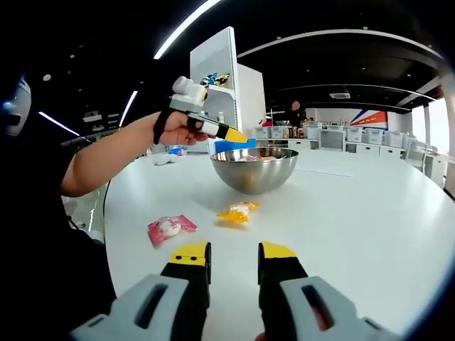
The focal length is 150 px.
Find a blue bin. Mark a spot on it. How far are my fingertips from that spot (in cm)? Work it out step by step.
Where the fingertips would meet: at (246, 232), depth ≈ 12.8 cm
Blue bin: at (222, 145), depth ≈ 105.6 cm
Ahead = object depth − fingertip depth = 105.6 − 12.8 = 92.8 cm
Right of the fingertips ≈ -9.6 cm
Down from the fingertips ≈ -23.4 cm
Distance = √(ahead² + right² + down²) = √(92.8² + (-9.6)² + (-23.4)²) = 96.2 cm
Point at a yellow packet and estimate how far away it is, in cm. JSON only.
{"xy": [237, 213], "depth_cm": 23.0}
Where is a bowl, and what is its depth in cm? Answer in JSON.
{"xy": [249, 177], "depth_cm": 26.7}
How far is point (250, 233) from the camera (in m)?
0.20
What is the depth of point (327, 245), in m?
0.15
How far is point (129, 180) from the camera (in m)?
0.54
